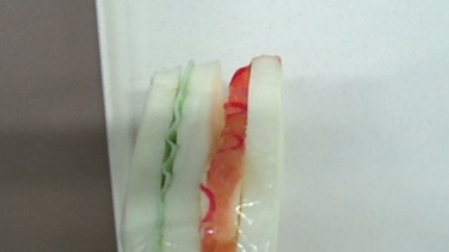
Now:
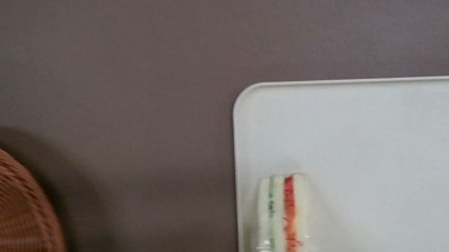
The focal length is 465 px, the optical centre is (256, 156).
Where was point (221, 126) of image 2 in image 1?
out of view
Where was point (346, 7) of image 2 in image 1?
out of view
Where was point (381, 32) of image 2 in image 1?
out of view
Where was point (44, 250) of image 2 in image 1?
out of view
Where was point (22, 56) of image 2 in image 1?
out of view
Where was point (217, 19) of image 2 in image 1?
out of view
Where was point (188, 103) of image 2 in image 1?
out of view
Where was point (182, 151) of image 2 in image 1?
out of view
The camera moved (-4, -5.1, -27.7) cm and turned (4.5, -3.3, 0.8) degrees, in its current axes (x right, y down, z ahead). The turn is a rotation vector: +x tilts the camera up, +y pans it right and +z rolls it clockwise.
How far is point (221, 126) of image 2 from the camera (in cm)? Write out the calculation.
Same point in image 1: out of view, so can't triangulate
Depth: about 51.3 cm
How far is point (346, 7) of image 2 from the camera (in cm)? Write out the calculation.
Same point in image 1: out of view, so can't triangulate
Depth: about 48.5 cm
